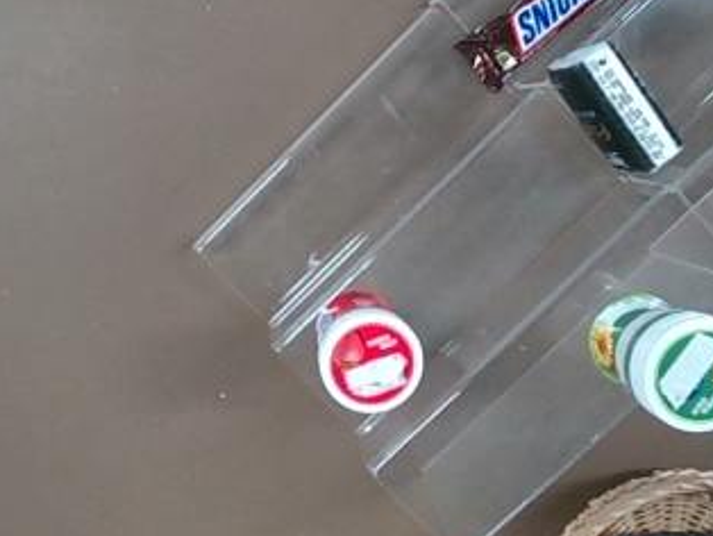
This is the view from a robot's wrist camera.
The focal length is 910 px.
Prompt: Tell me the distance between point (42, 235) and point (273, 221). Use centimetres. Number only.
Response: 16.1

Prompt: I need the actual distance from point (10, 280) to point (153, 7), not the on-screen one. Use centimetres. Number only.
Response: 21.2

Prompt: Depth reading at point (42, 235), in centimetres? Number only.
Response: 60.7

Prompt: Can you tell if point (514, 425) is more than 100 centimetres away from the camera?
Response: No

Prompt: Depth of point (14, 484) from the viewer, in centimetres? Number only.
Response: 63.3

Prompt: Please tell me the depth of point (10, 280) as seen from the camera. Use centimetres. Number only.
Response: 61.1

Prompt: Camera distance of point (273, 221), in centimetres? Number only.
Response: 61.8

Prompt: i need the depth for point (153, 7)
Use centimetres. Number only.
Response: 58.9

